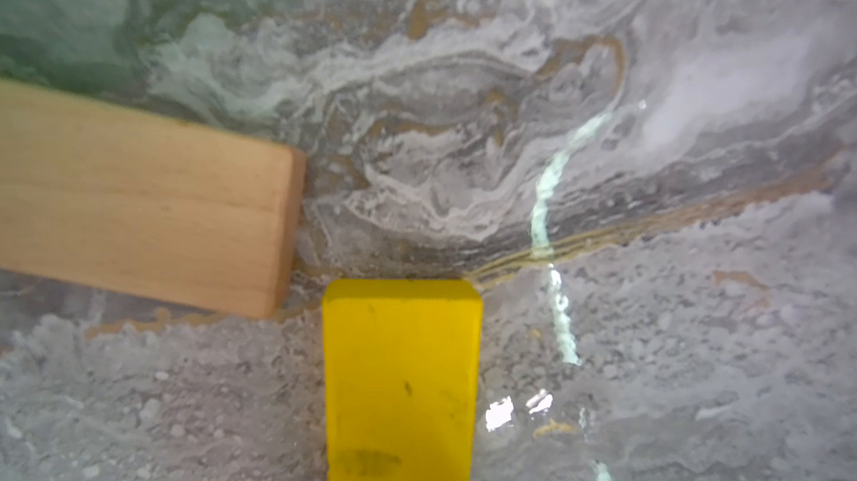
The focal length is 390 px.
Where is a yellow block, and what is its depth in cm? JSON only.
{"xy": [399, 328], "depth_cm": 7.1}
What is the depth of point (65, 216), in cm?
6.6
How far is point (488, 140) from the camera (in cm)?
7.8
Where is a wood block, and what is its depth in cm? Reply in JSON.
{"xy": [5, 174], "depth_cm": 6.4}
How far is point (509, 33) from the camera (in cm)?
7.3
